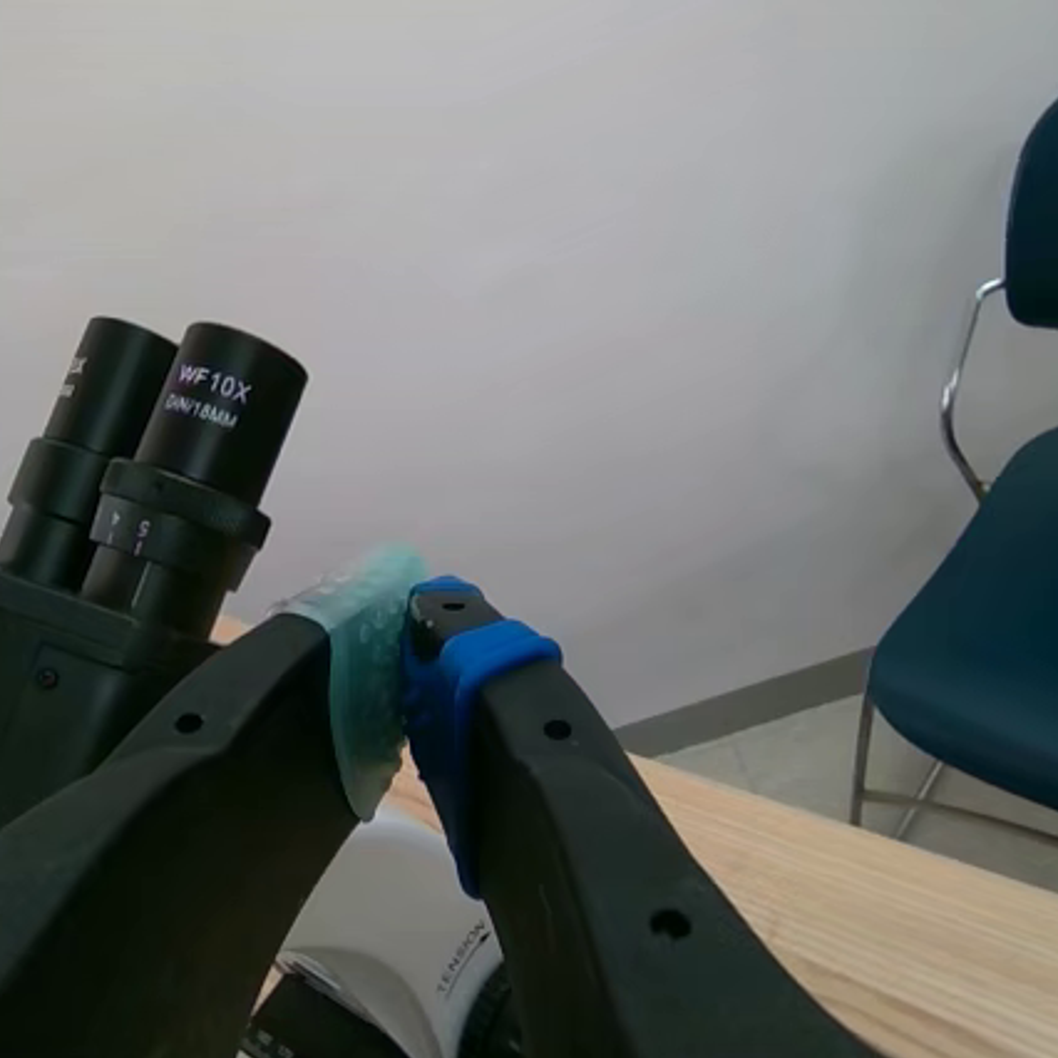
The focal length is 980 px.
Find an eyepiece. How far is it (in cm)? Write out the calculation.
Position in the image: (177, 527)
Endpoints: (141, 619), (251, 335)
Size in pixels = √((251 − 141)² + (619 − 335)²) = 305 px
Physical size ≈ 6.2 cm
Depth = focal length × physical size ÷ size in pixels = 980 × 6.2 ÷ 305 = 19.9 cm
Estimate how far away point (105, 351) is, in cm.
23.3
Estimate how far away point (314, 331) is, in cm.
102.4
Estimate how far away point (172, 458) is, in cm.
19.7
